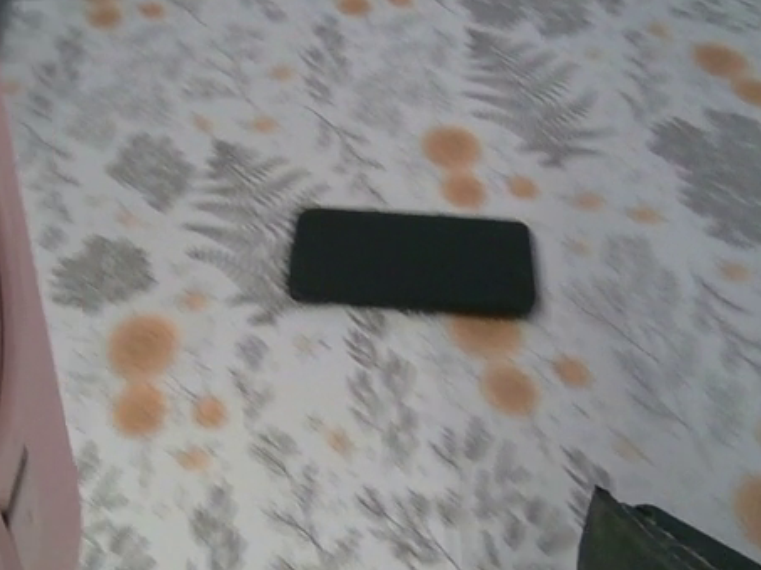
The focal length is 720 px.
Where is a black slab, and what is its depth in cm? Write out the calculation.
Pixel: (414, 263)
Opposite edges: (289, 253), (537, 271)
Apparent size = √((537 − 289)² + (271 − 253)²) = 249 px
True size ≈ 14.7 cm
Distance = focal length × true size / apparent size = 720 × 14.7 / 249 = 42.5 cm
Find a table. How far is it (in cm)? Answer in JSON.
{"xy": [644, 140], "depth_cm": 50.1}
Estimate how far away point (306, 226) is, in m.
0.449
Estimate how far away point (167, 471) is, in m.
0.367
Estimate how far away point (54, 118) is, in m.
0.518
